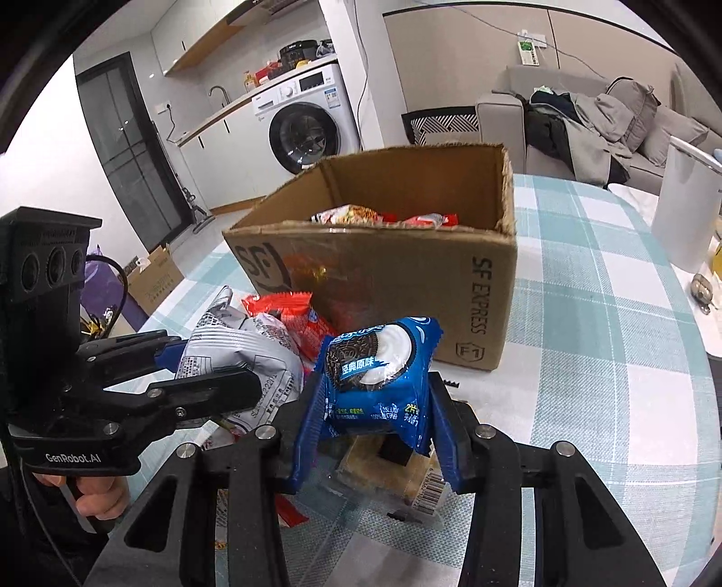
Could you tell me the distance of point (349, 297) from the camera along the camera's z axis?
0.18 m

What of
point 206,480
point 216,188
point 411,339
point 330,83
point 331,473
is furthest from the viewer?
point 216,188

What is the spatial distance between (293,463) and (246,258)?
179 mm

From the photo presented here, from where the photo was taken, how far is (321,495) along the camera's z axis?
147 mm

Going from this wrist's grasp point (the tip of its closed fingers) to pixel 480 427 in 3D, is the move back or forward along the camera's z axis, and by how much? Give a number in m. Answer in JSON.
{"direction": "back", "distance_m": 0.053}

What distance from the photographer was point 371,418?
3.94 inches

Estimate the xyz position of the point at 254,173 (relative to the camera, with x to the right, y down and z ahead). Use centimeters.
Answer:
(-108.5, -126.3, 210.7)

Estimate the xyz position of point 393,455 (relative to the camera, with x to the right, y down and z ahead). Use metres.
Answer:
(0.011, 0.081, 0.143)

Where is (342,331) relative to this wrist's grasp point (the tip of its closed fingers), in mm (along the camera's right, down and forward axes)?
(-26, -22, 90)

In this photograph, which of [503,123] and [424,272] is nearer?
[424,272]

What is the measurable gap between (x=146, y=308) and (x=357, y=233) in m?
1.78

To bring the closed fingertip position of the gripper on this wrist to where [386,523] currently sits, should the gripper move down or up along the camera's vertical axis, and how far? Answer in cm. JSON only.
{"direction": "down", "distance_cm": 8.7}

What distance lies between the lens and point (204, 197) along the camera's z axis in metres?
2.62

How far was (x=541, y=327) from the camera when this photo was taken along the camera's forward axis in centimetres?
19.7

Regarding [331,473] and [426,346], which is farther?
[331,473]

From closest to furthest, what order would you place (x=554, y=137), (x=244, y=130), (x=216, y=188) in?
(x=554, y=137) → (x=244, y=130) → (x=216, y=188)

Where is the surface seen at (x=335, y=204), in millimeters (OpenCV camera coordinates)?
(-49, -136, 328)

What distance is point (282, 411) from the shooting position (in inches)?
3.40

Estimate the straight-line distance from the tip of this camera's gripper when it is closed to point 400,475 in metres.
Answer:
0.06

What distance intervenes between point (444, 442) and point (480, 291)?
0.08m

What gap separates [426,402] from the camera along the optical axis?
3.91 inches

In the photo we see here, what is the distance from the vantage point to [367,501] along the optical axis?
0.14m

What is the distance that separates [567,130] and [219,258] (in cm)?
144.7

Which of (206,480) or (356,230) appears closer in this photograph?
(206,480)

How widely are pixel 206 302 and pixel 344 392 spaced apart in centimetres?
32.7

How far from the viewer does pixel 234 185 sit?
231.0 cm

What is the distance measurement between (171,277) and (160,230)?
5.044ft
